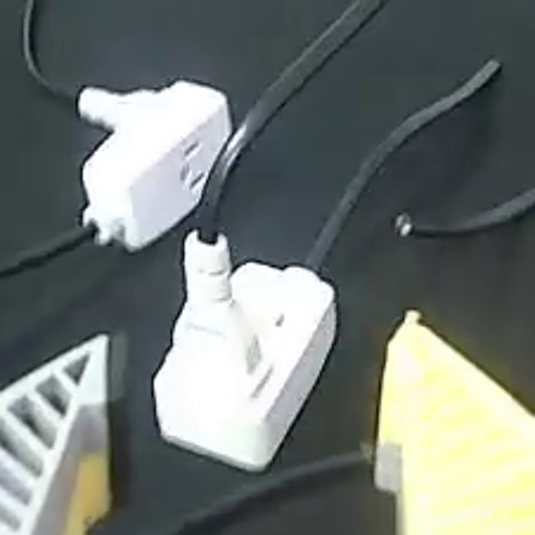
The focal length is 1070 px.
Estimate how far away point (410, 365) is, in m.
0.121
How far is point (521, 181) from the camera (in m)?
0.320
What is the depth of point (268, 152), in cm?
34.5
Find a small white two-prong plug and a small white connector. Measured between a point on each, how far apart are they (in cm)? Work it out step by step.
Small white two-prong plug: at (252, 337), depth ≈ 25.0 cm
Small white connector: at (147, 171), depth ≈ 31.3 cm
Difference across the image ≈ 4.7 cm
Depth difference = 31.3 - 25.0 = 6.3 cm
Distance = sqrt(difference across the image^2 + depth difference^2) = sqrt(4.7^2 + 6.3^2) = 7.9 cm
